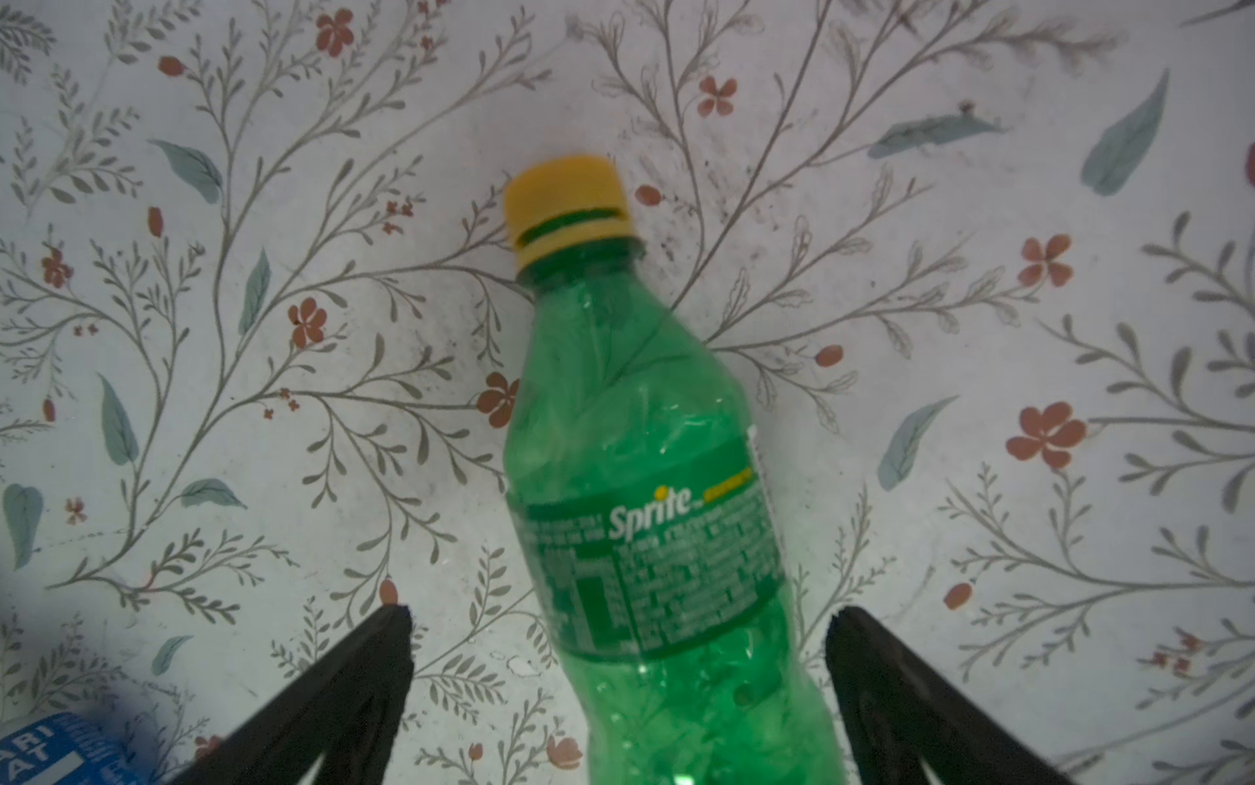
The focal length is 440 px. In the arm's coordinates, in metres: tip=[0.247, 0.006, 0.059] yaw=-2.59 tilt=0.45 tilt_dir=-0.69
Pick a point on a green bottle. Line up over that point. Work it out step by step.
Green bottle: at (638, 494)
Spot straight below the gripper: (625, 633)
Gap right in the image ≈ 0.003 m
Gap up in the image ≈ 0.029 m
Image right, in the arm's axes = (cos(yaw), sin(yaw)) = (cos(-2.59), sin(-2.59)) = (-0.852, -0.524)
Image up, in the arm's axes = (-sin(yaw), cos(yaw)) = (0.524, -0.852)
Move = gap right × image right + gap up × image up = 0.003 × (-0.852, -0.524) + 0.029 × (0.524, -0.852) = (0.013, -0.026) m
Target = tip + move = (0.247, 0.006) + (0.013, -0.026) = (0.260, -0.020) m
Length of the move = √(0.013² + (-0.026)²) = 0.029 m
Lined up to begin with (within 0.02 m)? 0.029 ≥ 0.02, so no
